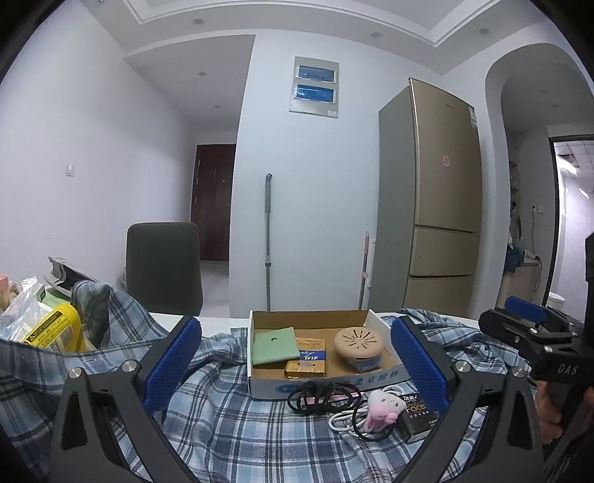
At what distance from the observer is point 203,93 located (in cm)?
223.9

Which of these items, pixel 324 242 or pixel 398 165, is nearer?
pixel 398 165

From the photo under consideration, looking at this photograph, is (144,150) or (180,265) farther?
(144,150)

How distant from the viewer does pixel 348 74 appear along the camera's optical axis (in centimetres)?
129.0

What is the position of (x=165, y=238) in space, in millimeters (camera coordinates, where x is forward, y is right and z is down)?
(878, -573, -53)

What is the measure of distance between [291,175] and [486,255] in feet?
4.796

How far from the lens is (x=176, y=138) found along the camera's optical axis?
9.191 feet

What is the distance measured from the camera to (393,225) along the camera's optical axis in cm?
123.5

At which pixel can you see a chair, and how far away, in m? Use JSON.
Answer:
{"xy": [163, 268], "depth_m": 0.904}

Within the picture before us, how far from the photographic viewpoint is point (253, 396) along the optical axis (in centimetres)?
23.8

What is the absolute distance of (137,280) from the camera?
0.849 meters

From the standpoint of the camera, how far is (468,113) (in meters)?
0.908

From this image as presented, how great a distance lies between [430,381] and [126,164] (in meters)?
2.593

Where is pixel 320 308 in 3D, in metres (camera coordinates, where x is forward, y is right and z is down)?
(1.532, 0.164, 0.393)

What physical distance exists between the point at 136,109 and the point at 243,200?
178.5 centimetres

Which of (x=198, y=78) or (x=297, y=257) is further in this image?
(x=198, y=78)

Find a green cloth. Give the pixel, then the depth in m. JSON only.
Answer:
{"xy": [275, 344], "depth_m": 0.342}

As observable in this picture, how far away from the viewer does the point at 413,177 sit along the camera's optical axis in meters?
1.000

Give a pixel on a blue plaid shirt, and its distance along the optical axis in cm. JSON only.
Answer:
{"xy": [230, 427], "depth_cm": 18.8}

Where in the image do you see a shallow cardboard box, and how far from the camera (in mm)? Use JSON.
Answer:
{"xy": [268, 388], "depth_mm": 236}

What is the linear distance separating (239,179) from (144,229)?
71.1cm

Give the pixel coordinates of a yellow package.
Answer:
[55,331]
